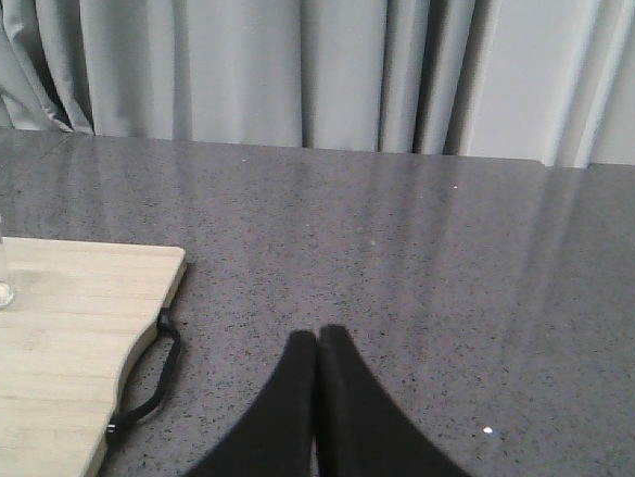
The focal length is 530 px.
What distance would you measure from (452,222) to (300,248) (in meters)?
0.183

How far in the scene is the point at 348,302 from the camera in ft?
1.440

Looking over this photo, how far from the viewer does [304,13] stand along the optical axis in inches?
27.45

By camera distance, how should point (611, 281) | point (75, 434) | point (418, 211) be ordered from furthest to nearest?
1. point (418, 211)
2. point (611, 281)
3. point (75, 434)

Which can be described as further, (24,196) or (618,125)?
(618,125)

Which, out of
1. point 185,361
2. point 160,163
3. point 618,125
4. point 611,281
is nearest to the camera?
point 185,361

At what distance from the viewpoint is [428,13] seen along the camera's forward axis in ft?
2.269

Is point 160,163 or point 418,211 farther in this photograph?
point 160,163

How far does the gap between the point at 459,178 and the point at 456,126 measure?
0.114 metres

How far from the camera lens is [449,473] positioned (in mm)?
67

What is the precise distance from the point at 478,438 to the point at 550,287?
0.206 meters

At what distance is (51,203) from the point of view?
0.562 meters

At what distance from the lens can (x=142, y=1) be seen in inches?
27.54

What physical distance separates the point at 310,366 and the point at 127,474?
24.1 cm

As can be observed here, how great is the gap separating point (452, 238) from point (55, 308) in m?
0.369

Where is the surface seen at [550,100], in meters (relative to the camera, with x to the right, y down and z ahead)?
(0.326, -0.192, 0.738)

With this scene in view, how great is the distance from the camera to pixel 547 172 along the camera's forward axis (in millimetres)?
742

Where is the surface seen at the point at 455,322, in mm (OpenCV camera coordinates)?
(110, 66, 425)

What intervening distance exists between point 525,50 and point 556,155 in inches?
6.37

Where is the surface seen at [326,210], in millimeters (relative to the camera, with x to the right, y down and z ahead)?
(10, -32, 593)

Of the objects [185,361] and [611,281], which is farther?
[611,281]

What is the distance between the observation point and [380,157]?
0.757 meters

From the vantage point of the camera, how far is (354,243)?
0.529m
